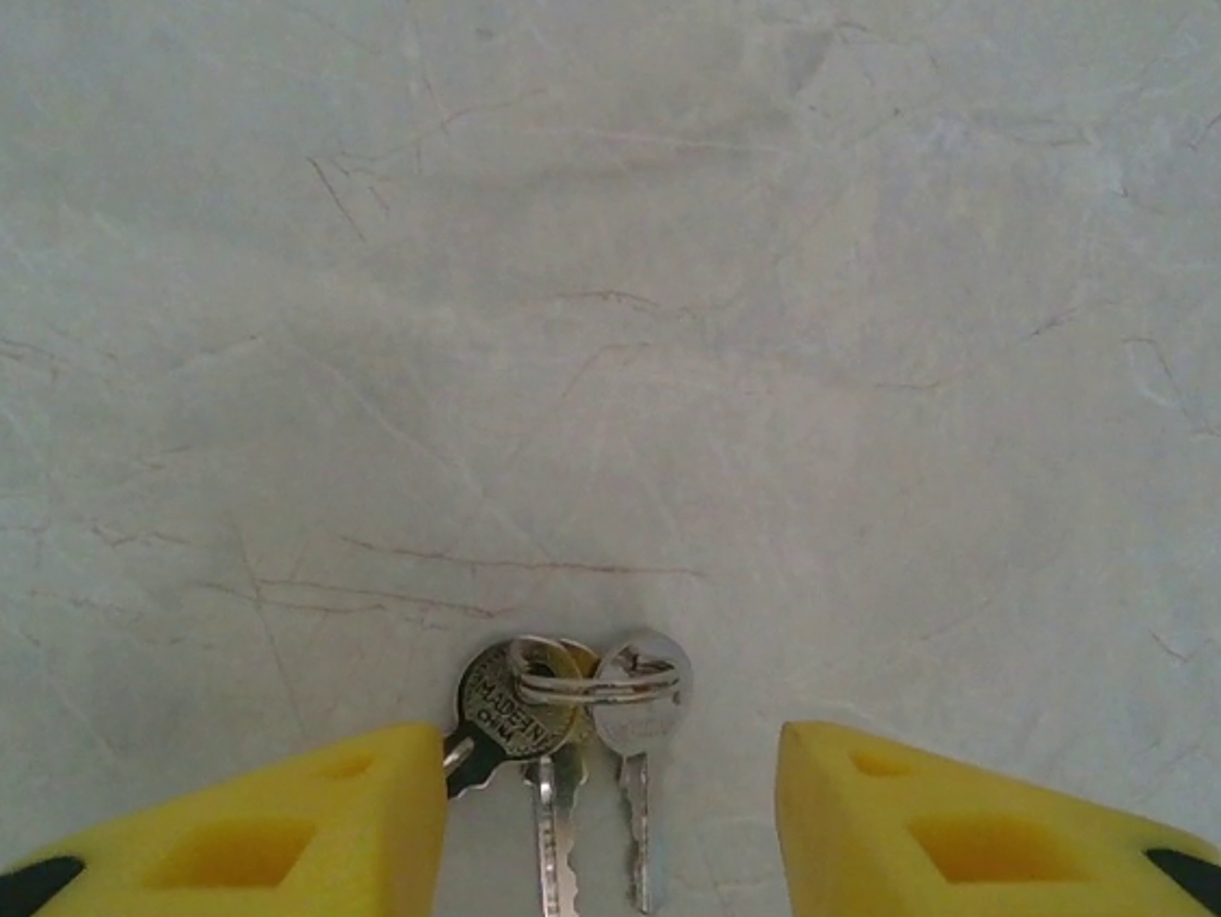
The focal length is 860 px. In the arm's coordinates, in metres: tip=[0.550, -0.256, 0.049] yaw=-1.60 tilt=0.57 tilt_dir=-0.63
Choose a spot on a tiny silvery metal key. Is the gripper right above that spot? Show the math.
Tiny silvery metal key: at (633, 733)
Spot straight below the gripper: (562, 719)
Offset right in the picture ≈ 0.010 m
Offset up in the picture ≈ -0.004 m
Picture right, in the arm's axes = (cos(yaw), sin(yaw)) = (cos(-1.60), sin(-1.60)) = (-0.029, -1.000)
Picture up, in the arm's axes = (-sin(yaw), cos(yaw)) = (1.000, -0.029)
Move = offset right × picture right + offset up × picture up = 0.010 × (-0.029, -1.000) + (-0.004) × (1.000, -0.029) = (-0.004, -0.010) m
Goal = tip + move = (0.550, -0.256) + (-0.004, -0.010) = (0.546, -0.266) m
Distance to move = √((-0.004)² + (-0.010)²) = 0.011 m
Lined up (within 0.02 m)? 0.011 < 0.02, so yes
